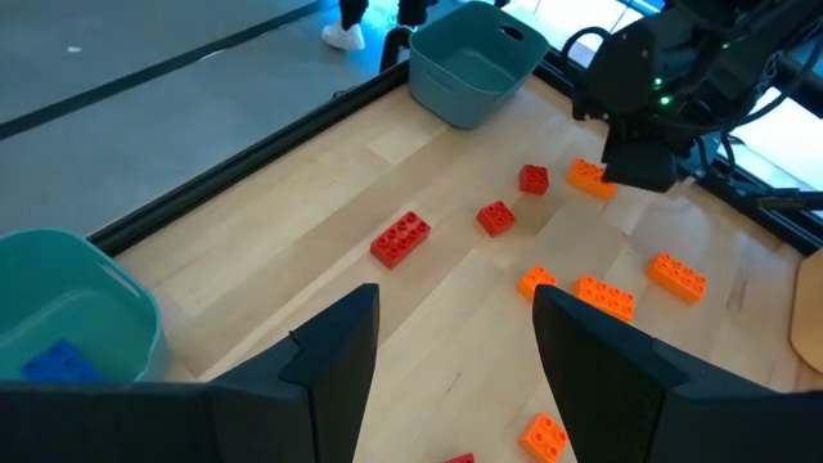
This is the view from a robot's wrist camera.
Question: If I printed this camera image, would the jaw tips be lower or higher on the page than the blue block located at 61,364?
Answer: The jaw tips are higher in the camera image.

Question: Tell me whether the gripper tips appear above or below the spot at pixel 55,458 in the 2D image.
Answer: The gripper tips appear above the spot at pixel 55,458 in the 2D image.

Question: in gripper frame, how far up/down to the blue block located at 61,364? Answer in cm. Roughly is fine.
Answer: Shift 14 centimeters down.

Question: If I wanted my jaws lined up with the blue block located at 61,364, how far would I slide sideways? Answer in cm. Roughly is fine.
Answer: Maybe 28 centimeters to the left.

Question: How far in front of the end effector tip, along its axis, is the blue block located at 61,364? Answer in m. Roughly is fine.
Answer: 0.16 meters in the pointing direction.

